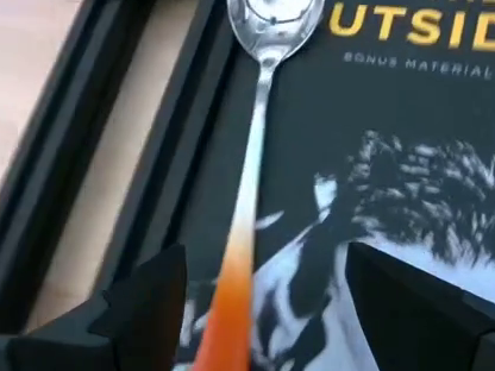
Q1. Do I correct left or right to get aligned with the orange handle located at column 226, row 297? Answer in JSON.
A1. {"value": "left"}

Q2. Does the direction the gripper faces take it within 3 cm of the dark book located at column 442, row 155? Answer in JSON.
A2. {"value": false}

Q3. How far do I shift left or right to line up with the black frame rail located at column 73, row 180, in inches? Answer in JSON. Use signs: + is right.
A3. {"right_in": -2.6}

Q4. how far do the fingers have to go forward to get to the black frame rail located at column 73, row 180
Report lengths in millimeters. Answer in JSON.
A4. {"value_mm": 32}

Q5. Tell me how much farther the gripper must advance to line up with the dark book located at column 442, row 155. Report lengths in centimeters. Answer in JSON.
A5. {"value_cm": 0.8}

